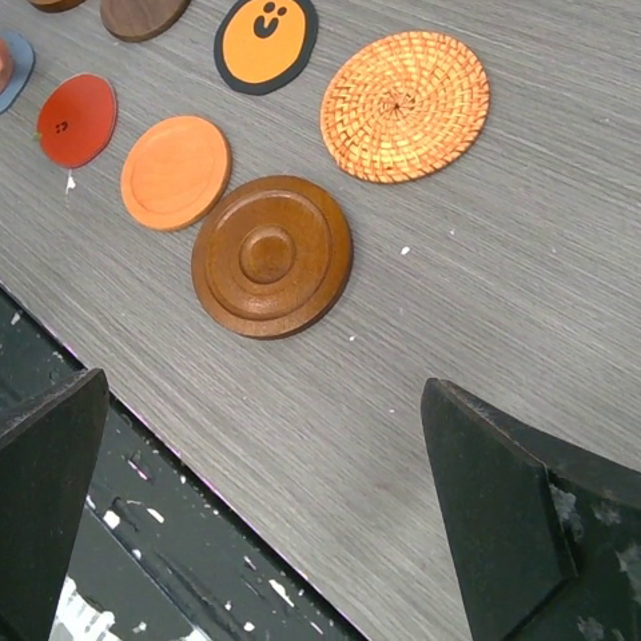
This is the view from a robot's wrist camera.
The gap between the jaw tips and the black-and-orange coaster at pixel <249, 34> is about 14.4 inches.
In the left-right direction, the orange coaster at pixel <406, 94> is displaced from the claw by 3.5 inches to the right.
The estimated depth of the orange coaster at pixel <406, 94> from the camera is 14.5 inches.
